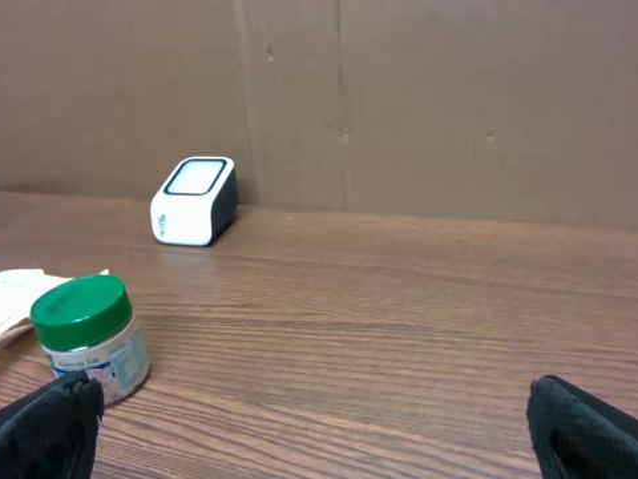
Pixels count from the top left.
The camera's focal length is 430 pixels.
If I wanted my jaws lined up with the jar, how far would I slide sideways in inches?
left by 6.6
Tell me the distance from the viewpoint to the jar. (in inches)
11.8
